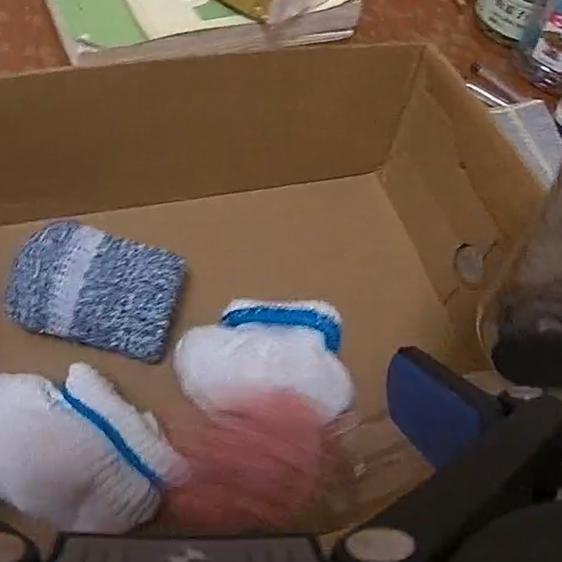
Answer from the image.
If the blue checked cloth at (82,283) were picked up and set down at the cardboard box at (338,175), it would have traveled across the image to the right.
The way the blue checked cloth at (82,283) must go, vertically in the frame, to land at the cardboard box at (338,175) is up.
